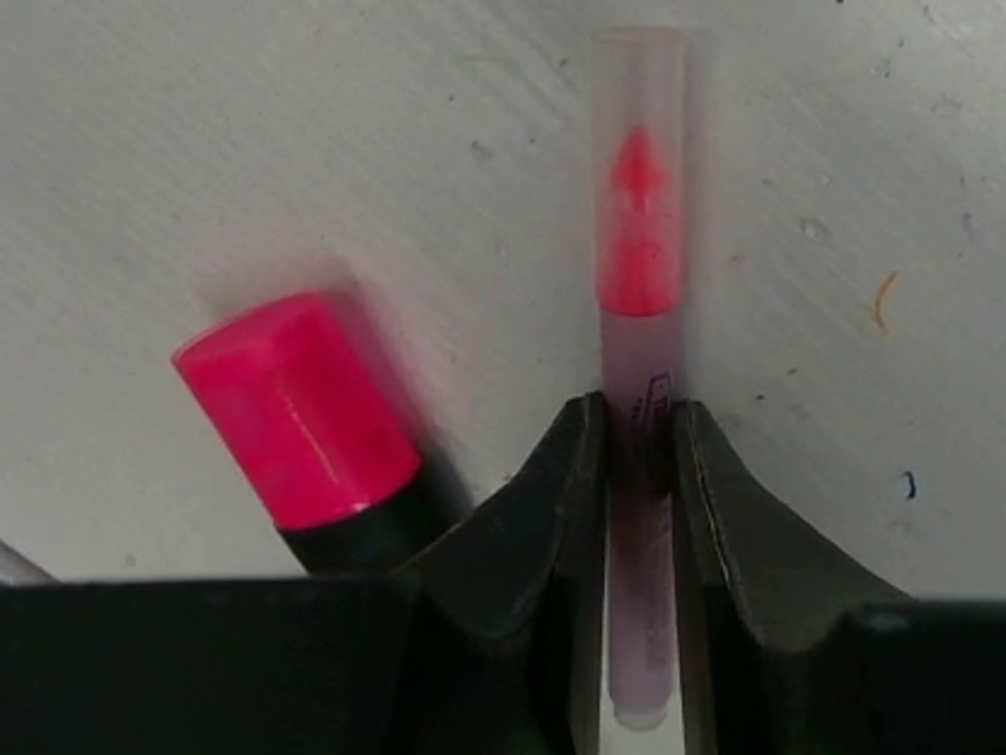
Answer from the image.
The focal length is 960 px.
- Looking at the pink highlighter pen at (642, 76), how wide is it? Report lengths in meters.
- approx. 0.011 m
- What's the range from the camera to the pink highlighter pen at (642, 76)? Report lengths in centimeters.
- approx. 12.9 cm
